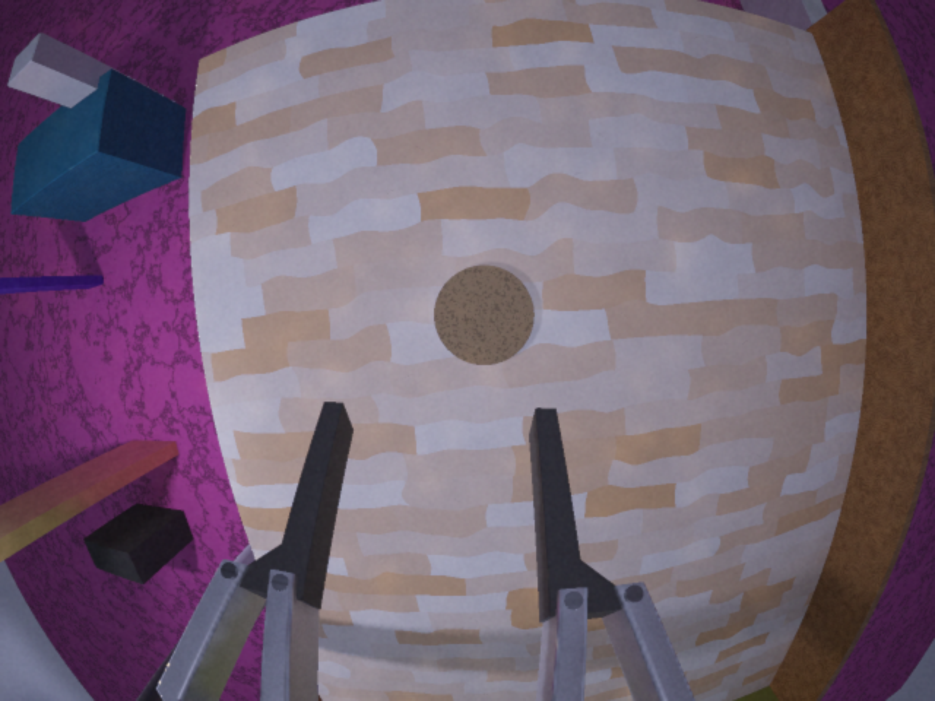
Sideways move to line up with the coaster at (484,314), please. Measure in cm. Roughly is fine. To be in line with the coaster at (484,314), the fingertips should slide 2 centimetres to the right.
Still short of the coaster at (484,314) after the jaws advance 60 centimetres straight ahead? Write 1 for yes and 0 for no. 0
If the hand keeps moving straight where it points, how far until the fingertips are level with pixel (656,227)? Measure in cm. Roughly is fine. Only counting the approach direction, pixel (656,227) is forward of the fingertip plane by 28 centimetres.
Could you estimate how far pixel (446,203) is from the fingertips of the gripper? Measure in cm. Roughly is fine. Measured from the fingertips, pixel (446,203) is 31 centimetres away.
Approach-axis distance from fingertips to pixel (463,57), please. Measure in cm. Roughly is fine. In the gripper's forward direction, the gap from the tips to pixel (463,57) measures 40 centimetres.
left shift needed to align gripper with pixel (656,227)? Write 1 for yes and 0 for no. 0
